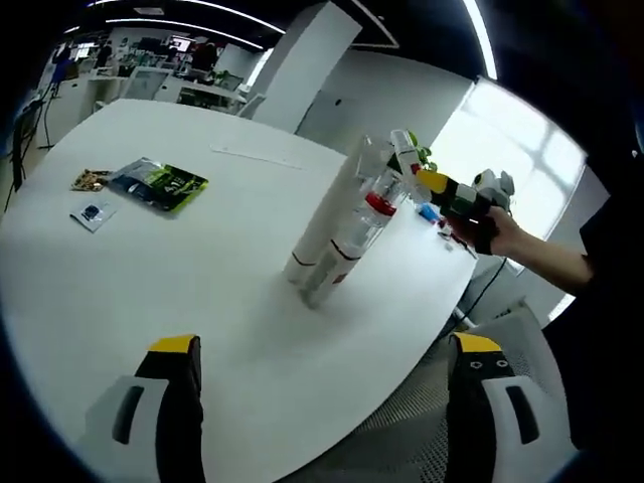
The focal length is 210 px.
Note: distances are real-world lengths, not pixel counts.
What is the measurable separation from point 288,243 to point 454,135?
8.758 ft

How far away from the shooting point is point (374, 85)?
258.7 centimetres

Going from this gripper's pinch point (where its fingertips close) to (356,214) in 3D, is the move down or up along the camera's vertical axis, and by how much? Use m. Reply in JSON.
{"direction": "up", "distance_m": 0.075}

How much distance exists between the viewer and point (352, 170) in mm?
181

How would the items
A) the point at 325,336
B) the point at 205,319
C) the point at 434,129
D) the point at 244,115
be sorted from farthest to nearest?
the point at 434,129
the point at 244,115
the point at 325,336
the point at 205,319

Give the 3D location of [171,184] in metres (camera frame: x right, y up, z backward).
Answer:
(-0.239, 0.088, -0.258)

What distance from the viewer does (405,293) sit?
374mm

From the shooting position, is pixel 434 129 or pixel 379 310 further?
pixel 434 129

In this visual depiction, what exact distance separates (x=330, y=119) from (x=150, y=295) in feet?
12.071

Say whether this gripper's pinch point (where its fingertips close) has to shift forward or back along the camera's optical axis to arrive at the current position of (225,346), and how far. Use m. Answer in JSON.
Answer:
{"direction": "forward", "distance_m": 0.028}

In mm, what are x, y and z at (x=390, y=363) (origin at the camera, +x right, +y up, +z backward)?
(81, -151, -224)

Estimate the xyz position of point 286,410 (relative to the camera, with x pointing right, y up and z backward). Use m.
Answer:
(-0.033, -0.138, -0.132)

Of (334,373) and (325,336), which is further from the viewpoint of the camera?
(325,336)

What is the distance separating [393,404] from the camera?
0.186m

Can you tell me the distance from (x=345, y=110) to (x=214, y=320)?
140.27 inches

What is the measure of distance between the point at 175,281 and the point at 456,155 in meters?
2.728

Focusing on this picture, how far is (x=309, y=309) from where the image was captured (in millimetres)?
236

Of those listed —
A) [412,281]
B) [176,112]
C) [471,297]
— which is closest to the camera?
[412,281]

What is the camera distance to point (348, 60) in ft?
9.301

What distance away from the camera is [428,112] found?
2152mm

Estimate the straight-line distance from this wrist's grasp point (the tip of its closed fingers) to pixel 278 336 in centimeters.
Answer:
8.8

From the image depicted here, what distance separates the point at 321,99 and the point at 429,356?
406.9 centimetres

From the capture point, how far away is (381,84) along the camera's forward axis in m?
2.511

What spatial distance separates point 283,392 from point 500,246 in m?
0.355

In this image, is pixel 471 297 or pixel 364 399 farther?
pixel 471 297

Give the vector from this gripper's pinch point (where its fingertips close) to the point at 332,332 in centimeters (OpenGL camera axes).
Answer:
(1.0, -5.2, -10.1)

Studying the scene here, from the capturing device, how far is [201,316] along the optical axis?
0.160 metres
